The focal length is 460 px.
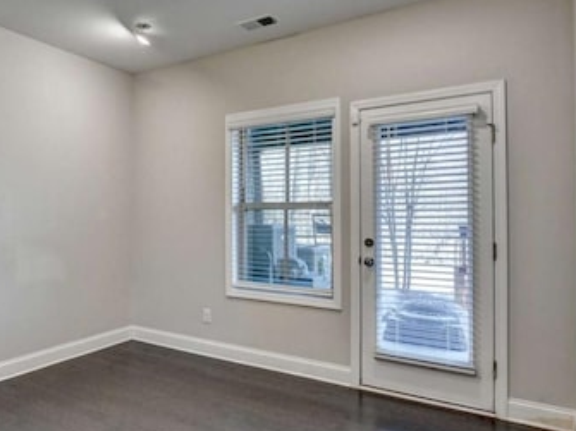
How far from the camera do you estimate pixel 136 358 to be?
3928mm

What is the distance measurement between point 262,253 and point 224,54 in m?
1.82

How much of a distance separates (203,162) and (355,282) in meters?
1.72

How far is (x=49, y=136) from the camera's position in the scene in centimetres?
362

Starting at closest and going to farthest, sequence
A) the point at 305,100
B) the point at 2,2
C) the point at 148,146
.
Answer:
1. the point at 2,2
2. the point at 305,100
3. the point at 148,146

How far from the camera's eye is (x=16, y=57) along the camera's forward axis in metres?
3.34

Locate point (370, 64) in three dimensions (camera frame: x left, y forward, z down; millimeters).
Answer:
(-564, 3580, -1115)

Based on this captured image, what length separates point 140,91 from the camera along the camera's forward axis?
4522 mm

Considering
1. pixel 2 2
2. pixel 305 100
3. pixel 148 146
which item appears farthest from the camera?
pixel 148 146

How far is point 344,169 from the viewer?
3.65m

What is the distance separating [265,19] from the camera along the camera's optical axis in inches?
138

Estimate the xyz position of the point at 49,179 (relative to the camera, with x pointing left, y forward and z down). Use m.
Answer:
(2.05, 3.64, -0.31)

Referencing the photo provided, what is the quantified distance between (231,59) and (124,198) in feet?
5.63

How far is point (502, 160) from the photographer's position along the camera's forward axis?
321 centimetres

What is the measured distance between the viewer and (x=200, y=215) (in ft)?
13.8

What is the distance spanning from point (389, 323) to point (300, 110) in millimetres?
1754

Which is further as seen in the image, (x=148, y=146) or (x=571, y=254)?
(x=148, y=146)

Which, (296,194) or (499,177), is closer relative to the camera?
(499,177)

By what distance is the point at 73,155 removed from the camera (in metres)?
3.87

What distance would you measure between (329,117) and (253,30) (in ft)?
3.04

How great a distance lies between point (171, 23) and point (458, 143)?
2.22m

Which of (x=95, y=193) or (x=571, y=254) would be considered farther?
(x=95, y=193)

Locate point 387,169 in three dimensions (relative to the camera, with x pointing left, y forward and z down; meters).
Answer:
(-0.66, 3.48, -0.33)
